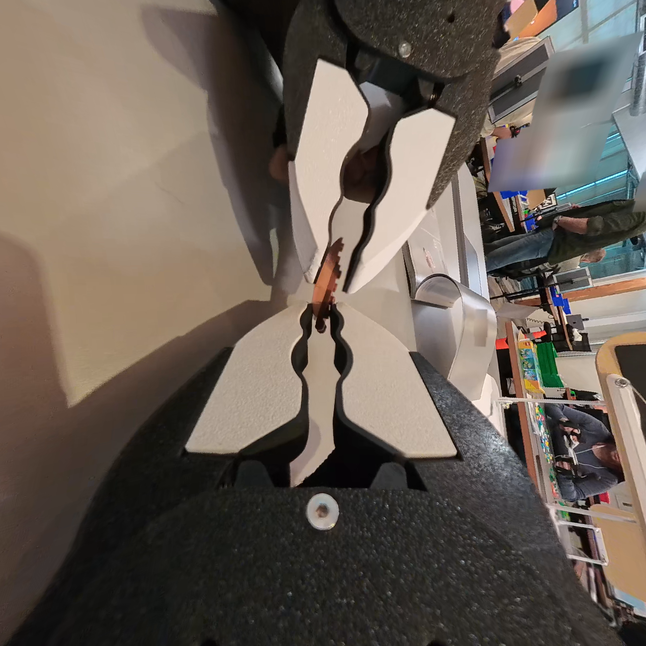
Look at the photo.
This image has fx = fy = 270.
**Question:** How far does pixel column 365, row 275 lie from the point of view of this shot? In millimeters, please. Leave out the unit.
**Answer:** 139

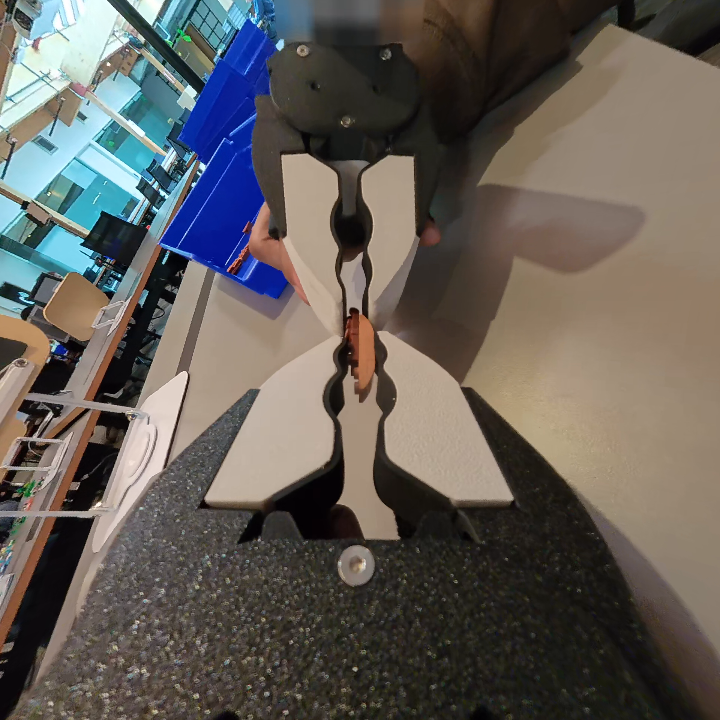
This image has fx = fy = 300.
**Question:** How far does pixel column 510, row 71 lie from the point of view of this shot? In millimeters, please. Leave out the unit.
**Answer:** 231

